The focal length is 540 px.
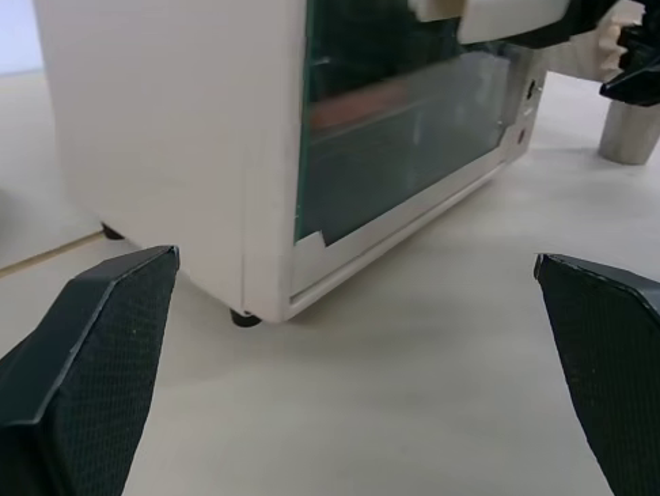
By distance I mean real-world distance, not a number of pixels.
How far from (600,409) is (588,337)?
1.1cm

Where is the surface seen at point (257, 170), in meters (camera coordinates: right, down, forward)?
(-0.029, -0.031, 0.213)

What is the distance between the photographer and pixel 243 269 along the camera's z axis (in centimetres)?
24.2

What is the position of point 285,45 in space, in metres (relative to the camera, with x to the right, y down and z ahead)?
(-0.015, -0.070, 0.184)

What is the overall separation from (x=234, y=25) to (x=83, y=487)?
6.65 inches

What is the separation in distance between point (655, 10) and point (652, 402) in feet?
0.988

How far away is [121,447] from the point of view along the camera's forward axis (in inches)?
2.92

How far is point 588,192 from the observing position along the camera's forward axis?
1.459ft

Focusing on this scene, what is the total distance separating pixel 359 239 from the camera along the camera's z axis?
27.5 centimetres

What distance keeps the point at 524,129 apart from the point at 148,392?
424 millimetres

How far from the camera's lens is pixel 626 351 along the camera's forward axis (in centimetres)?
7.6

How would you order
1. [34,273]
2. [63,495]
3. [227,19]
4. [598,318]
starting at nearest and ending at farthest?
[63,495] → [598,318] → [227,19] → [34,273]

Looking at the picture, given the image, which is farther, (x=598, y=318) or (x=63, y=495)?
(x=598, y=318)

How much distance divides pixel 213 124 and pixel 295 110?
39 millimetres

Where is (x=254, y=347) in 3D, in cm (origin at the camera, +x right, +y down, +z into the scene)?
(-3.7, 4.9, 26.5)

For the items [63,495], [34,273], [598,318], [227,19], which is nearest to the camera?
[63,495]

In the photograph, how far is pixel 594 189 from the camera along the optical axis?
1.469ft

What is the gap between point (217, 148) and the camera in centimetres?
22.1

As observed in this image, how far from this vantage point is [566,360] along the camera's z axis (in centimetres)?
9.3

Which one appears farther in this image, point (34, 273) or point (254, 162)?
point (34, 273)

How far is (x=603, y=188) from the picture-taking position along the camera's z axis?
1.481ft

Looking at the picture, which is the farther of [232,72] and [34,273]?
[34,273]

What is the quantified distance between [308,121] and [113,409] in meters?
0.158
